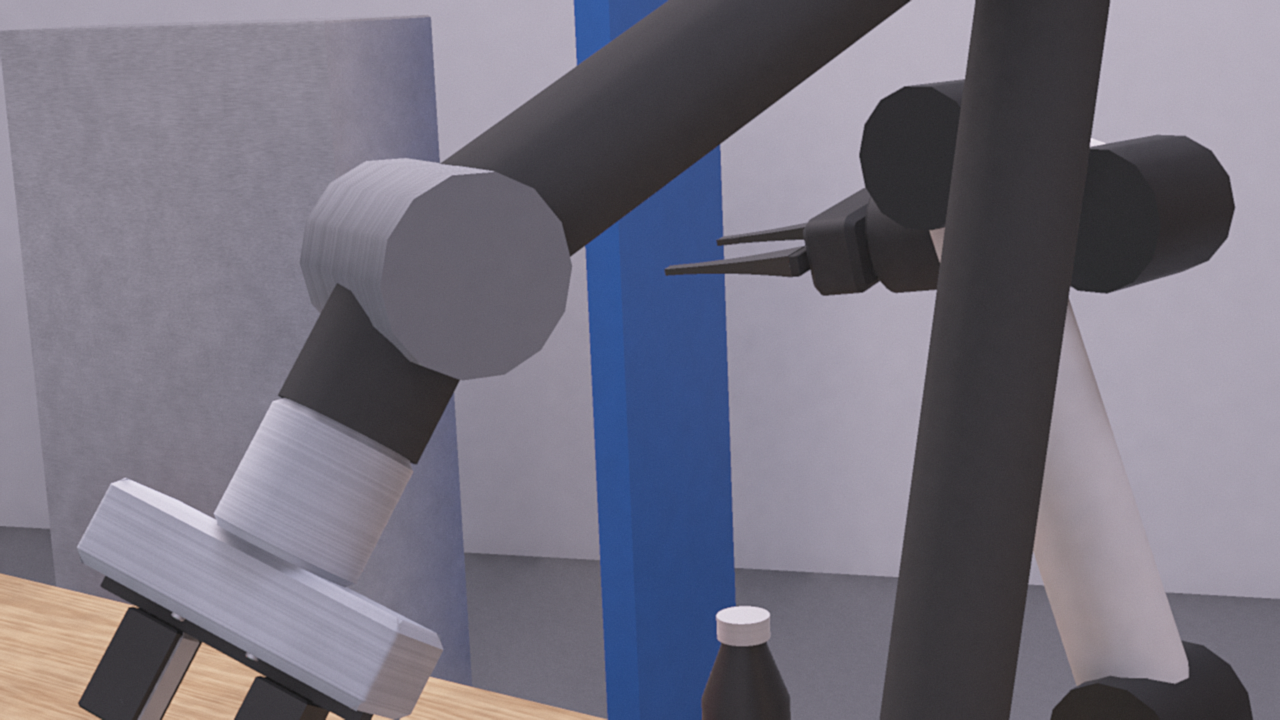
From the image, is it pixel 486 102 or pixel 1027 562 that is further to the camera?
pixel 486 102

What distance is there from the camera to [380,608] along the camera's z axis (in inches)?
26.64

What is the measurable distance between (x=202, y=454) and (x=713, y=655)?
106.1 cm

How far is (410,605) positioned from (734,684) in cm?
242.5

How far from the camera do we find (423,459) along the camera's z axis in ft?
11.279

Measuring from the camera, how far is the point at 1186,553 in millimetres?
4382

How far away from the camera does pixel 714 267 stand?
3.762ft

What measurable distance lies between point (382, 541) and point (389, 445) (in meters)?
2.714

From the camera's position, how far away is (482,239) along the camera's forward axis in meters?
0.689

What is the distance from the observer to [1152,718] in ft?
3.233

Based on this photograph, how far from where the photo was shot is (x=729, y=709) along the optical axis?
1.074 m

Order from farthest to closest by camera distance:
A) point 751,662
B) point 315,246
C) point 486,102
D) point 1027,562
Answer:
point 486,102
point 751,662
point 1027,562
point 315,246

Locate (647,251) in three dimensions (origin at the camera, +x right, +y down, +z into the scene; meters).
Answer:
(0.014, -0.197, 3.494)

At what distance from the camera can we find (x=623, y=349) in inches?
136.24

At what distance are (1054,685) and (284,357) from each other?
1679mm

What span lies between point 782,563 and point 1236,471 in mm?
1088

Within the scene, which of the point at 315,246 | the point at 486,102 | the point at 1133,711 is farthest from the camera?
the point at 486,102

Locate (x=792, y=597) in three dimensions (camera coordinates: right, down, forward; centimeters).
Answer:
(35.6, 55.4, 448.9)

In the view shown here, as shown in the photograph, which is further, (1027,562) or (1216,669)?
(1216,669)

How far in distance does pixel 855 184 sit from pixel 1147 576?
11.412ft

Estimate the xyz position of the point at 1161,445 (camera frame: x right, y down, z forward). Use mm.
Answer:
(1180, 193, 4351)

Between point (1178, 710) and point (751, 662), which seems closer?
point (1178, 710)

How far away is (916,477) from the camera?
85.8 centimetres
